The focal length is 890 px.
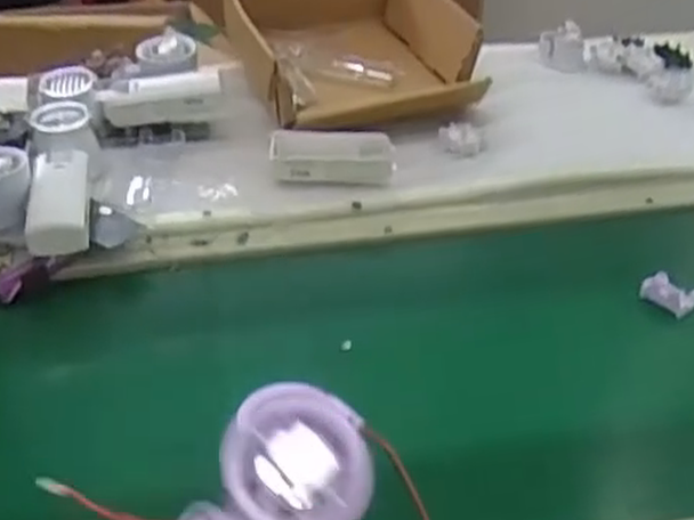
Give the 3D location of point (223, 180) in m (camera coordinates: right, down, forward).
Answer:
(-0.108, -0.069, 0.775)

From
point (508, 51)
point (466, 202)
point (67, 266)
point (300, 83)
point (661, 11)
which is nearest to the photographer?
point (67, 266)

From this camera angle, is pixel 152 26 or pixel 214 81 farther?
pixel 152 26

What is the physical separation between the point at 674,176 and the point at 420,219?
0.24 metres

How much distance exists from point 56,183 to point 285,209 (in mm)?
185

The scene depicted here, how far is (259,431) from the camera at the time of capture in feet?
1.25

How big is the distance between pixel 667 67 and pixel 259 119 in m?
0.45

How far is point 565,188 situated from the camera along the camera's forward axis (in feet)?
2.63

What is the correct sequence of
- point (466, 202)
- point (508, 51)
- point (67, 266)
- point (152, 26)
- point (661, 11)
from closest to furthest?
point (67, 266) < point (466, 202) < point (508, 51) < point (661, 11) < point (152, 26)

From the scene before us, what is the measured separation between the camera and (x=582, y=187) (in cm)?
80.4

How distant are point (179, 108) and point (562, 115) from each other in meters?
0.40

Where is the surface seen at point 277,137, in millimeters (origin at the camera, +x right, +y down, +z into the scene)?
(-61, -109, 793)

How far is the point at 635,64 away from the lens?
0.97m

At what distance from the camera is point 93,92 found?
810 mm

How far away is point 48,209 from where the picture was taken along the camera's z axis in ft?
2.24

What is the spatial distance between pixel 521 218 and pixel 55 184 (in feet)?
1.27

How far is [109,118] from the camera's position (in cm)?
81.6

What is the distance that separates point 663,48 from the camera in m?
0.99

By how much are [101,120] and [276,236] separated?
0.22 m

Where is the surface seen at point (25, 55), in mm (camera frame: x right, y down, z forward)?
(-474, -302, 1309)

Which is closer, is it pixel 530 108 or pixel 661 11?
pixel 530 108

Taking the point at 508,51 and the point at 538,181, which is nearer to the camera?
the point at 538,181

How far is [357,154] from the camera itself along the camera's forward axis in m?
0.79
